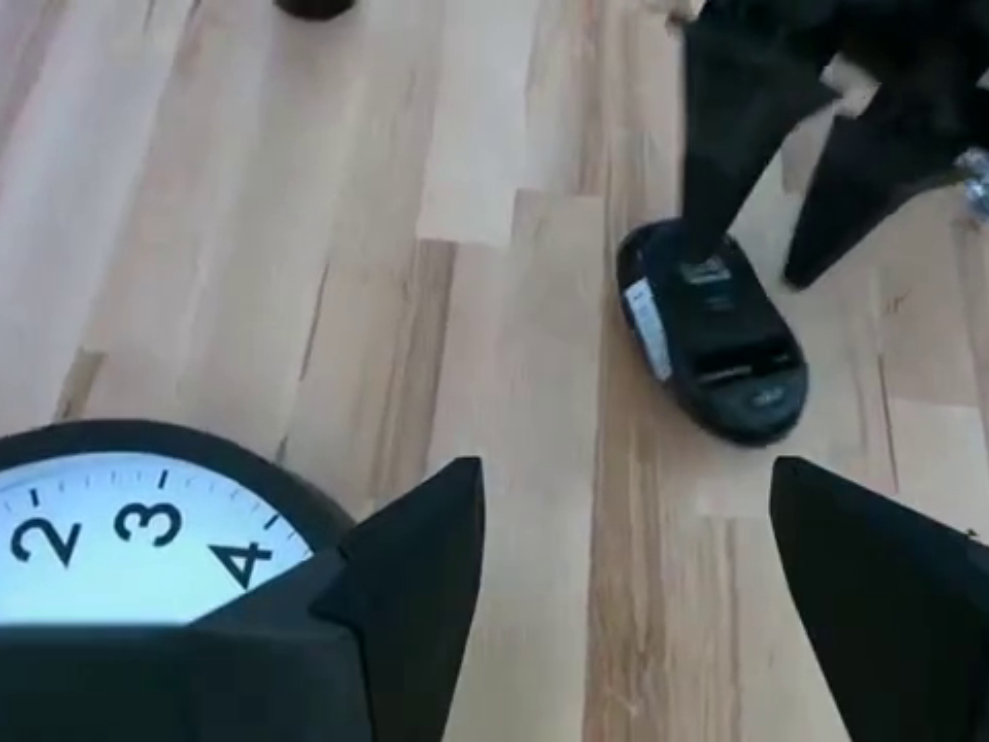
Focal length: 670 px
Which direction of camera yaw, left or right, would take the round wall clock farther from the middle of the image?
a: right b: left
a
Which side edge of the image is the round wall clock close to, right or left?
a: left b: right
a
